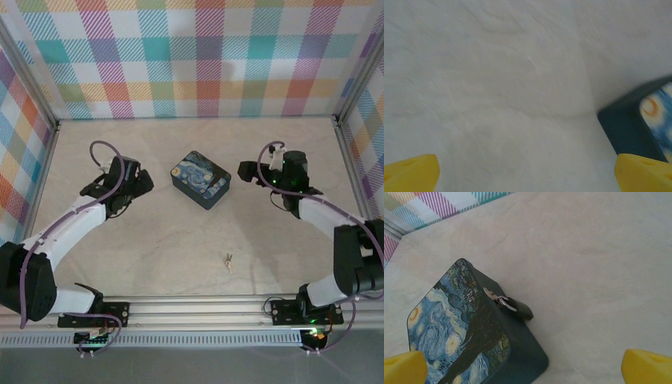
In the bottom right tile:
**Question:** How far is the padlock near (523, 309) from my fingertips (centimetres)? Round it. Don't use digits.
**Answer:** Seventeen centimetres.

